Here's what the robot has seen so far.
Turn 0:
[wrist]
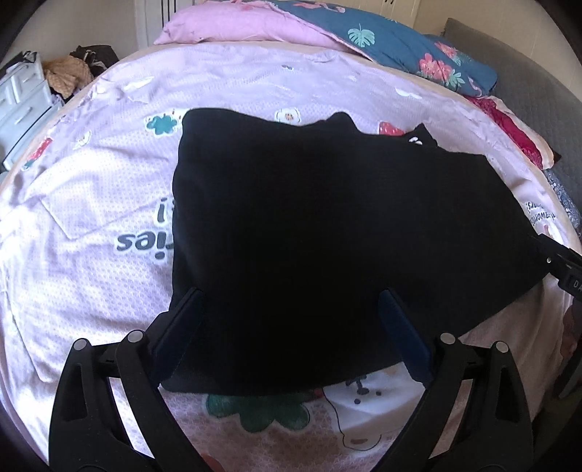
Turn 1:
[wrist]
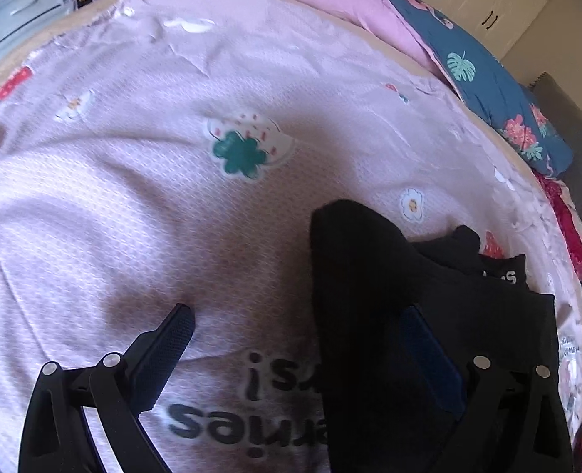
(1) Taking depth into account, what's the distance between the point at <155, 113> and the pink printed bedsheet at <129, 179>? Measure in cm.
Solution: Roughly 6.8 cm.
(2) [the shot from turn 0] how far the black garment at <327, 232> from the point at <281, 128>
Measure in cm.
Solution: The distance is about 10.8 cm.
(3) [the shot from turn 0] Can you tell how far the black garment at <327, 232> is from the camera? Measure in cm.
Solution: Depth: 14.5 cm.
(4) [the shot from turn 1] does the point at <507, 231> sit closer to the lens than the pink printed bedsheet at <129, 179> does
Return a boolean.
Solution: false
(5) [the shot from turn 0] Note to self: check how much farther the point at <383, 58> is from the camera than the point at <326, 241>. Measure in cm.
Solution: Looks like 51.3 cm.
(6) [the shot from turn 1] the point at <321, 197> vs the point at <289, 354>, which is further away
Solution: Looks like the point at <321, 197>.
